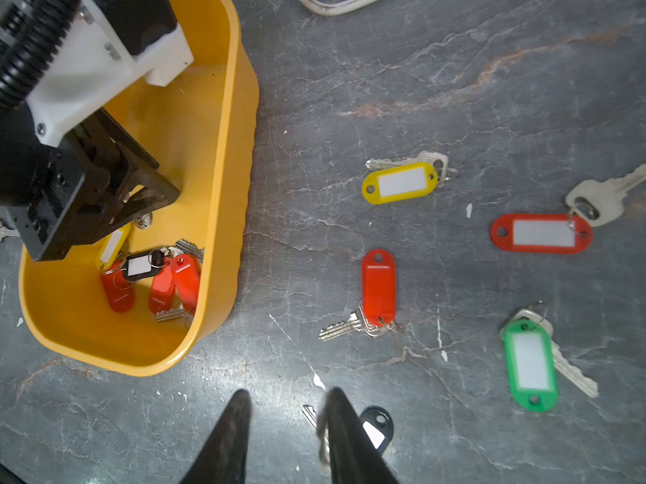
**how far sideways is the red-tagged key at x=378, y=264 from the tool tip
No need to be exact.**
In the left-right direction, the red-tagged key at x=378, y=264 is displaced from the claw by 61 mm to the right.

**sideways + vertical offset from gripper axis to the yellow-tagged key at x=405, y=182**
The in-plane displacement from the gripper axis to the yellow-tagged key at x=405, y=182 amounts to 79 mm to the right and 37 mm up.

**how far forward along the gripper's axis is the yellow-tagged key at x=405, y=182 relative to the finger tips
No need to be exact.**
In the pointing direction, the distance still to close between the jaws and the yellow-tagged key at x=405, y=182 is 123 mm.

